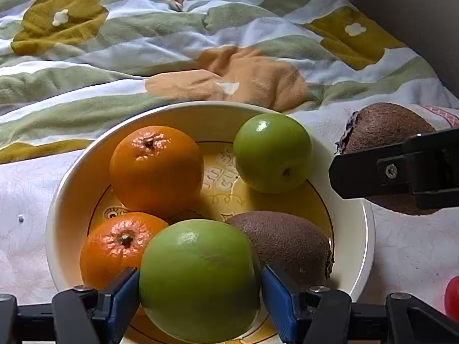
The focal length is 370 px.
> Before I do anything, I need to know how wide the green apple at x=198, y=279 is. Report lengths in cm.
roughly 4 cm
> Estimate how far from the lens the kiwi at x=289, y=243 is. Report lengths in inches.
roughly 8 in
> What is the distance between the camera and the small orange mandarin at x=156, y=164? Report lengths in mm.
roughly 221 mm
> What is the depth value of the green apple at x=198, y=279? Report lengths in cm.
roughly 13 cm
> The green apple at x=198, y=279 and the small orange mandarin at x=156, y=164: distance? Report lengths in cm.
roughly 11 cm
